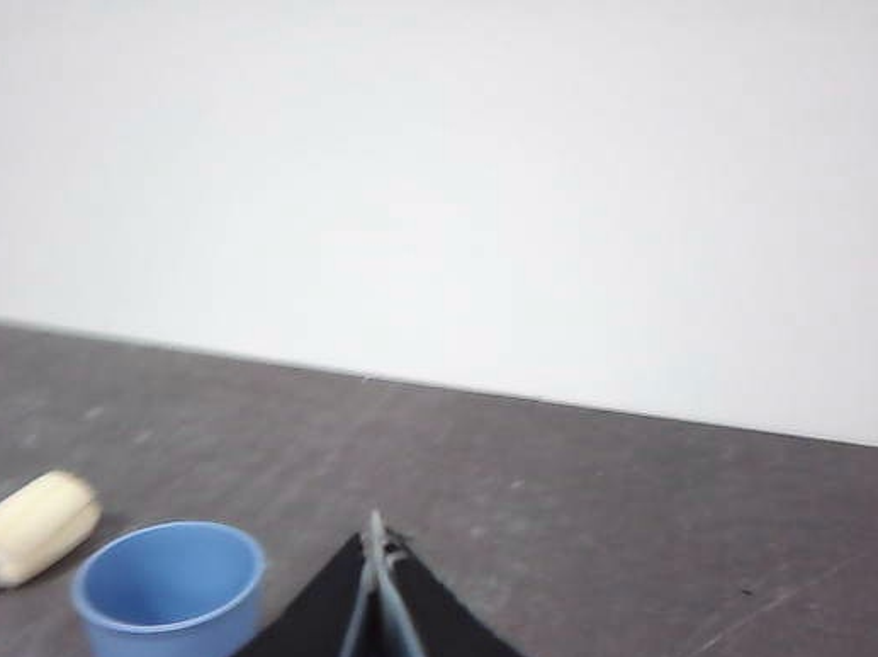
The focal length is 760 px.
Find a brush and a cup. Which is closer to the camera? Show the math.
Brush: at (39, 528), depth ≈ 50.2 cm
Cup: at (167, 603), depth ≈ 37.6 cm
Depths: 37.6 < 50.2
Answer: cup
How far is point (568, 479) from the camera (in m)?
0.65
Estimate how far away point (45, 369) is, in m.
0.84
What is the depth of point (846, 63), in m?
0.59
